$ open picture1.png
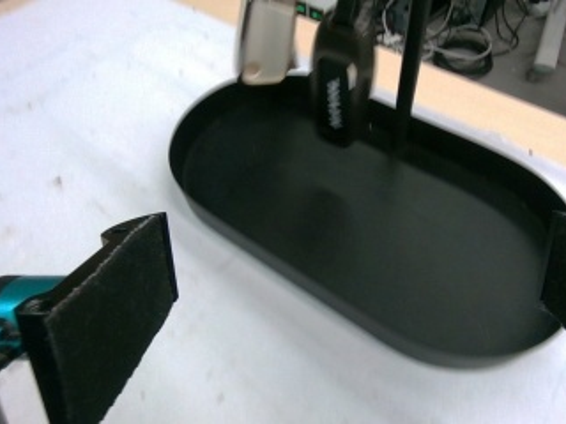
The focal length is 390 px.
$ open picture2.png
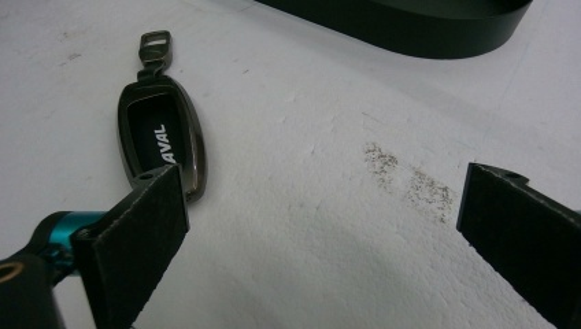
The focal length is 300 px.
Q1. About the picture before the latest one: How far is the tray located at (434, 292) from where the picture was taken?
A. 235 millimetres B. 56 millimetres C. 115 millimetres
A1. A

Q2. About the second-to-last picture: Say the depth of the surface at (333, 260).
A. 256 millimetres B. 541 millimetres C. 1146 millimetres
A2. A

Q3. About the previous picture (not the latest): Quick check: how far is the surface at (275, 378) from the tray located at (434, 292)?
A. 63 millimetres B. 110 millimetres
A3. B

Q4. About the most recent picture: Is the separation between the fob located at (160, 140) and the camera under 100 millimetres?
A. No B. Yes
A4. A

